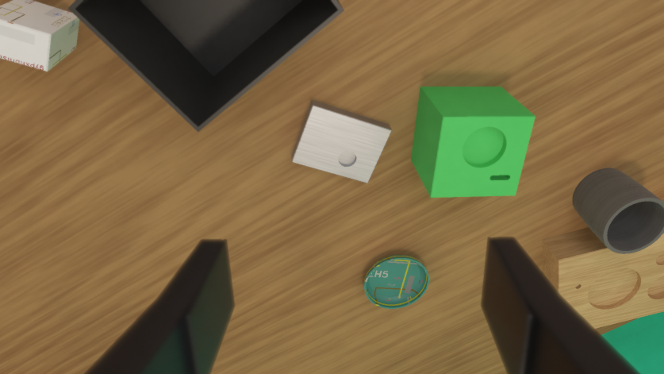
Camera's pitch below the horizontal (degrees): 59
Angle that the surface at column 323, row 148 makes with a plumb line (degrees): 90
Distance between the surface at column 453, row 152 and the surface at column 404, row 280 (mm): 173
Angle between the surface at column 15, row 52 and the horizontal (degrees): 0
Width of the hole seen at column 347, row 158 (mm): 14
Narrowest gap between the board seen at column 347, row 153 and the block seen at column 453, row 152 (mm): 21
